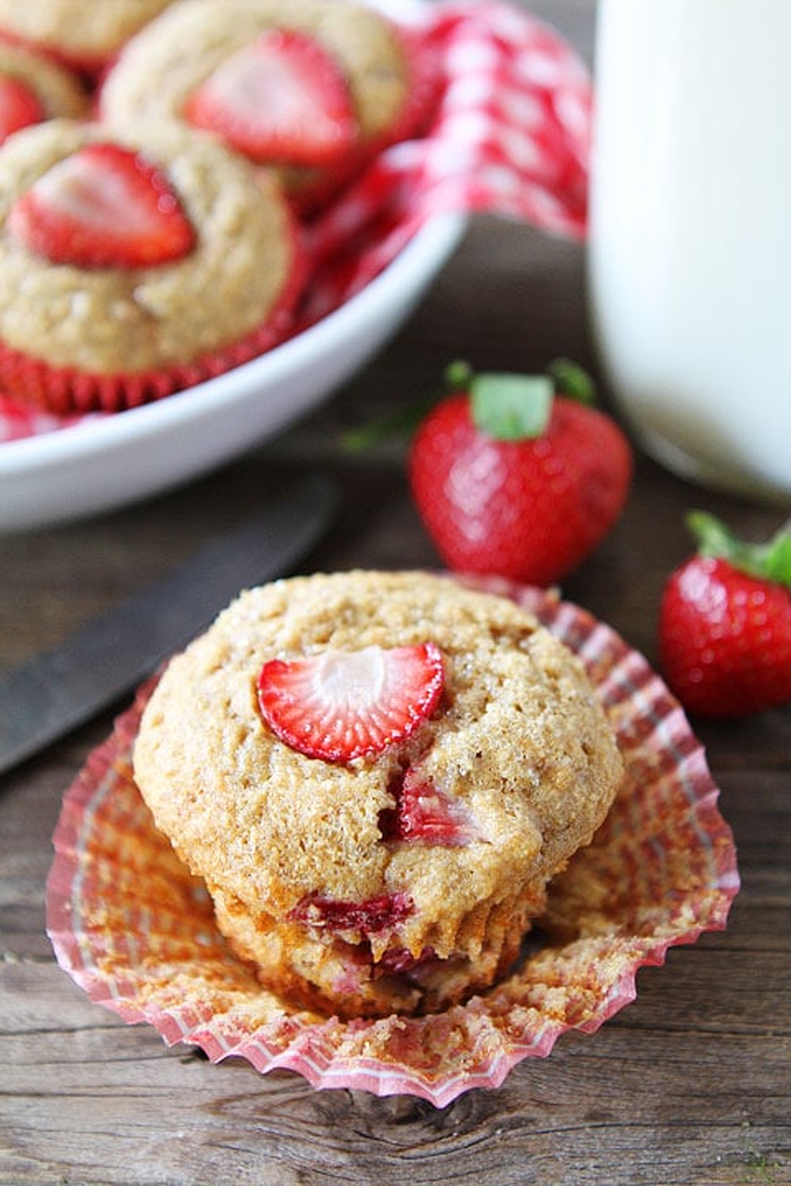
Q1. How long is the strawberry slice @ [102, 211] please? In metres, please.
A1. 0.033 metres

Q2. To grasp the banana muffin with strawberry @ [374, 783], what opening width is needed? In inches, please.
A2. 2.8 inches

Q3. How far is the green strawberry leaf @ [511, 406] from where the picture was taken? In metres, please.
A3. 0.345 metres

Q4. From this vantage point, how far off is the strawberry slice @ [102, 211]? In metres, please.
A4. 0.348 metres

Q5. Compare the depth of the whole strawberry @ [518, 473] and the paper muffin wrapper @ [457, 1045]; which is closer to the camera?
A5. The paper muffin wrapper

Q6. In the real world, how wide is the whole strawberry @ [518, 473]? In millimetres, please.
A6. 40 millimetres

